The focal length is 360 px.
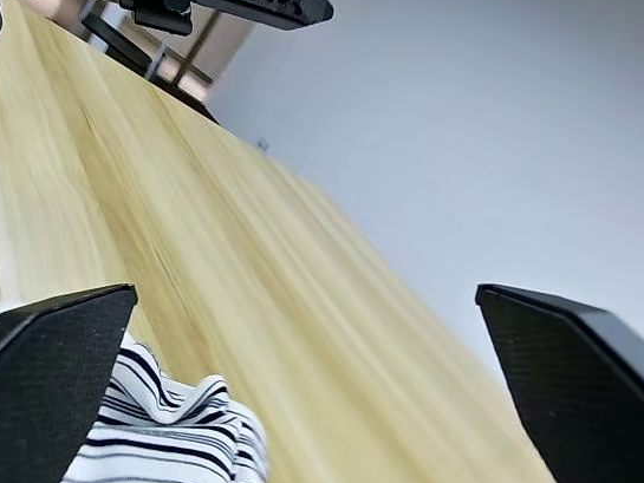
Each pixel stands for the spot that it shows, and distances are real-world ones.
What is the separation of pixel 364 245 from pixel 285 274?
548 millimetres

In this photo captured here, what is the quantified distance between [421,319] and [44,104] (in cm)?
73.7

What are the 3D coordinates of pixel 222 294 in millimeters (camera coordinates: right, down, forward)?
(-95, 51, 338)

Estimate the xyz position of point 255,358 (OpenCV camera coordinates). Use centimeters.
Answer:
(-5.7, 10.0, 29.8)

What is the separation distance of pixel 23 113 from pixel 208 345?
0.948 feet

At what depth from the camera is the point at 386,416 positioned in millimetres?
370

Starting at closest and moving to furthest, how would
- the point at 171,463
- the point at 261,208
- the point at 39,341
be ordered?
the point at 39,341
the point at 171,463
the point at 261,208

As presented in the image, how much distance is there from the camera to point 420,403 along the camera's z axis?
0.452 meters

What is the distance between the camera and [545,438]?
0.228ft

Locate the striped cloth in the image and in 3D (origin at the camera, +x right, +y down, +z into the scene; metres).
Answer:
(160, 469), at (-0.082, 0.115, 0.170)

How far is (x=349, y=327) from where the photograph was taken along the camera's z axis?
1.599 ft

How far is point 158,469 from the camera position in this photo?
0.556 feet

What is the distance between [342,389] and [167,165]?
1.188 ft

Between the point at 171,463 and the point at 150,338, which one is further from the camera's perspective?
the point at 150,338

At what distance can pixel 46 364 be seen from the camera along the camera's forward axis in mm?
61

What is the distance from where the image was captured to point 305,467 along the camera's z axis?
24.2cm

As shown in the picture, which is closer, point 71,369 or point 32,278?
point 71,369

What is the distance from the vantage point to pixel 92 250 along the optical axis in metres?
0.265
